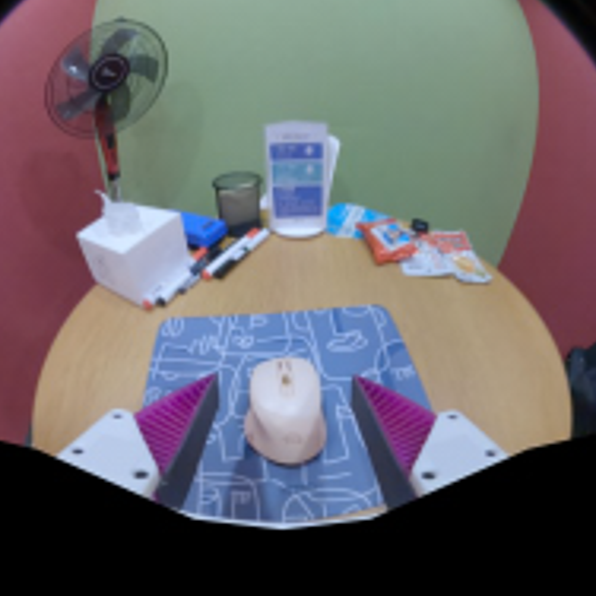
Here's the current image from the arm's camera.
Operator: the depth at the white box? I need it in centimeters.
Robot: about 29.8 centimetres
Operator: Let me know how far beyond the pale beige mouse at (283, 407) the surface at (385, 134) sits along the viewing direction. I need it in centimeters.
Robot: about 81.6 centimetres
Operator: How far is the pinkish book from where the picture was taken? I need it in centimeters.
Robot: not in the image
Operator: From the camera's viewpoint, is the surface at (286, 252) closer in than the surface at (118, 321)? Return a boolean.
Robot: false
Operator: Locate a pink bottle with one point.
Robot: no pink bottle visible
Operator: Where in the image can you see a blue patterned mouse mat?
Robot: (277, 343)
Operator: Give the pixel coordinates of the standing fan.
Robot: (106, 84)
